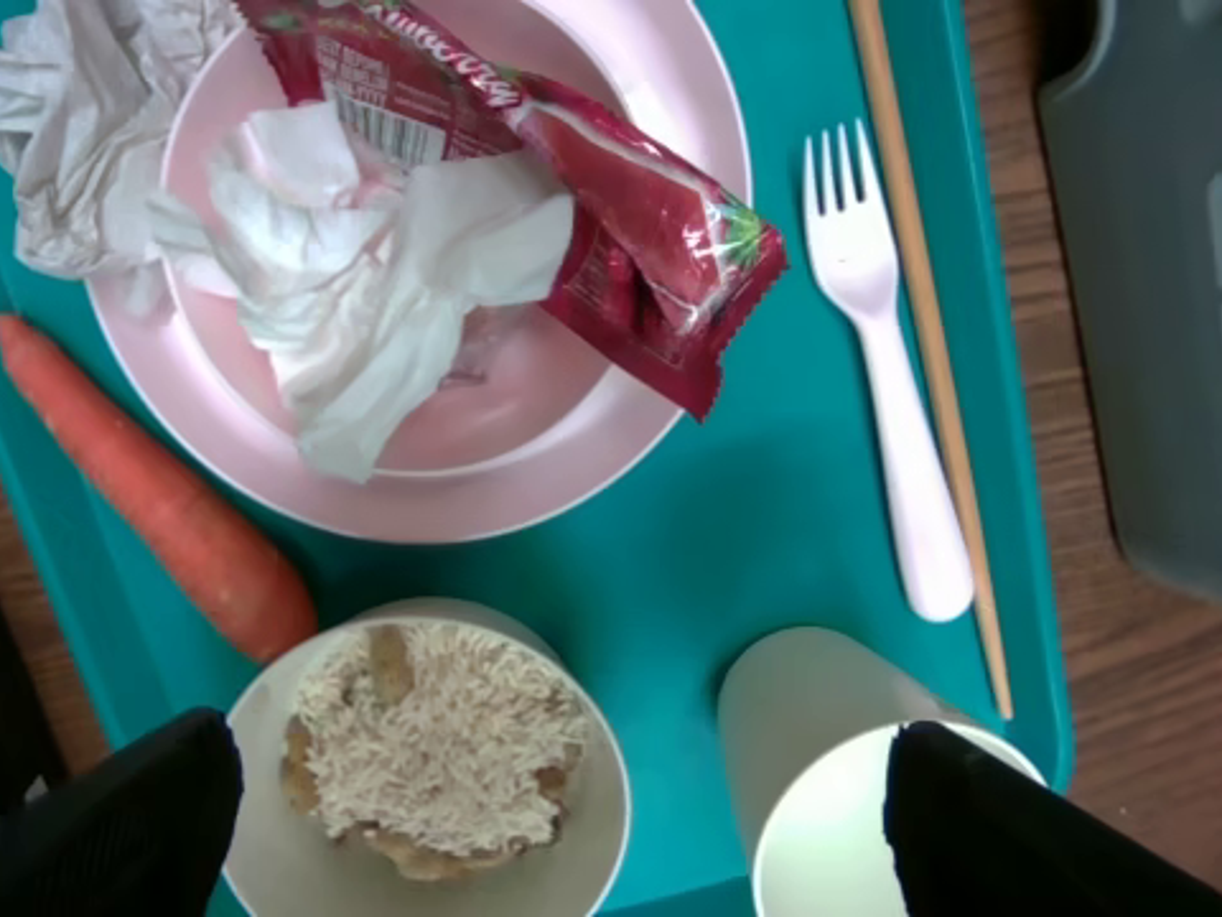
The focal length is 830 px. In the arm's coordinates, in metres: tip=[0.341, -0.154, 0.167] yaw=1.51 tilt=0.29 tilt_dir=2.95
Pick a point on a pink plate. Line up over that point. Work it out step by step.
Pink plate: pixel (520, 444)
Spot straight below the gripper: (541, 488)
Gap right in the image: about -0.006 m
Gap up in the image: about 0.017 m
Image right, in the arm's axes = (cos(yaw), sin(yaw)) = (cos(1.51), sin(1.51)) = (0.061, 0.998)
Image up, in the arm's axes = (-sin(yaw), cos(yaw)) = (-0.998, 0.061)
Move = gap right * image right + gap up * image up = -0.006 * (0.061, 0.998) + 0.017 * (-0.998, 0.061) = (-0.017, -0.005) m
Target = tip + move = (0.341, -0.154) + (-0.017, -0.005) = (0.324, -0.159) m
Length of the move = sqrt((-0.017)^2 + (-0.005)^2) = 0.018 m
Lined up before the move (within 0.02 m)? 0.018 < 0.02, so yes
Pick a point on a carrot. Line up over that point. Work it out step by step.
Carrot: pixel (225, 564)
Spot straight below the gripper: (541, 488)
Gap right in the image: about -0.092 m
Gap up in the image: about -0.023 m
Image right, in the arm's axes = (cos(yaw), sin(yaw)) = (cos(1.51), sin(1.51)) = (0.061, 0.998)
Image up, in the arm's axes = (-sin(yaw), cos(yaw)) = (-0.998, 0.061)
Move = gap right * image right + gap up * image up = -0.092 * (0.061, 0.998) + (-0.023) * (-0.998, 0.061) = (0.017, -0.093) m
Target = tip + move = (0.341, -0.154) + (0.017, -0.093) = (0.358, -0.247) m
Length of the move = sqrt(0.017^2 + (-0.093)^2) = 0.095 m
Lined up before the move (within 0.02 m)? 0.095 >= 0.02, so no
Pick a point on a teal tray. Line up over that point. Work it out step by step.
Teal tray: pixel (729, 548)
Spot straight below the gripper: (541, 488)
Gap right in the image: about 0.061 m
Gap up in the image: about -0.024 m
Image right, in the arm's axes = (cos(yaw), sin(yaw)) = (cos(1.51), sin(1.51)) = (0.061, 0.998)
Image up, in the arm's axes = (-sin(yaw), cos(yaw)) = (-0.998, 0.061)
Move = gap right * image right + gap up * image up = 0.061 * (0.061, 0.998) + (-0.024) * (-0.998, 0.061) = (0.028, 0.059) m
Target = tip + move = (0.341, -0.154) + (0.028, 0.059) = (0.369, -0.095) m
Length of the move = sqrt(0.028^2 + 0.059^2) = 0.065 m
Lined up before the move (within 0.02 m)? 0.065 >= 0.02, so no
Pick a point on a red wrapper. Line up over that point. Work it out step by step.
Red wrapper: pixel (673, 266)
Spot straight below the gripper: (541, 488)
Gap right in the image: about 0.026 m
Gap up in the image: about 0.060 m
Image right, in the arm's axes = (cos(yaw), sin(yaw)) = (cos(1.51), sin(1.51)) = (0.061, 0.998)
Image up, in the arm's axes = (-sin(yaw), cos(yaw)) = (-0.998, 0.061)
Move = gap right * image right + gap up * image up = 0.026 * (0.061, 0.998) + 0.060 * (-0.998, 0.061) = (-0.058, 0.030) m
Target = tip + move = (0.341, -0.154) + (-0.058, 0.030) = (0.283, -0.124) m
Length of the move = sqrt((-0.058)^2 + 0.030^2) = 0.065 m
Lined up before the move (within 0.02 m)? 0.065 >= 0.02, so no
